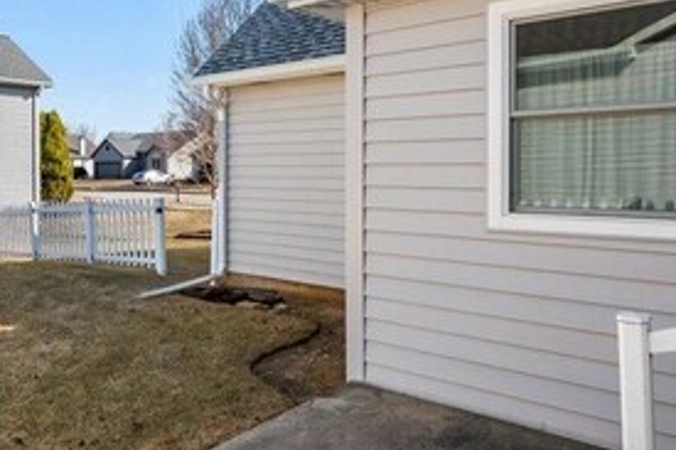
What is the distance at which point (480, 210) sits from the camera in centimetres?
456

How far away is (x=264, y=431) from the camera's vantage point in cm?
422

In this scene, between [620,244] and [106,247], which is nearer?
[620,244]

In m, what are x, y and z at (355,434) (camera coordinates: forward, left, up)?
(4.25, -0.05, -1.16)

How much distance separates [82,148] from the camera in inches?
2517

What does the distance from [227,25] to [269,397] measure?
54.2 ft

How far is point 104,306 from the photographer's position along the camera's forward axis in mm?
7331

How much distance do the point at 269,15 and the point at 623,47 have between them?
21.9 ft

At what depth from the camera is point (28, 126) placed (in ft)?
56.1

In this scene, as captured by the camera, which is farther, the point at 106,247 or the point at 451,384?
the point at 106,247

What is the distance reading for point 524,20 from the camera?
4.31m

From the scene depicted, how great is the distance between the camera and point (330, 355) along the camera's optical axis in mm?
5994

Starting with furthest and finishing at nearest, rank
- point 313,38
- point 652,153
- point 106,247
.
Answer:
point 106,247, point 313,38, point 652,153

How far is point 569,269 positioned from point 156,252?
248 inches

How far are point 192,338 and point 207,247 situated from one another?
8.10 metres

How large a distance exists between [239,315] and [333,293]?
1637mm

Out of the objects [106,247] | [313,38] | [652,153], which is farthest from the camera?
[106,247]

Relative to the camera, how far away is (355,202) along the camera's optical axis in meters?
5.07

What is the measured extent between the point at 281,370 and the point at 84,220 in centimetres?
591

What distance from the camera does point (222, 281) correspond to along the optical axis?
910 cm

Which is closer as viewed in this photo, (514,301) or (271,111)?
(514,301)

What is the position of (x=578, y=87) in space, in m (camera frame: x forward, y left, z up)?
(4.21, -1.31, 0.81)

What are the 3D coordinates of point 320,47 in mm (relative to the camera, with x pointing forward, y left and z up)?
(8339, 232, 2177)
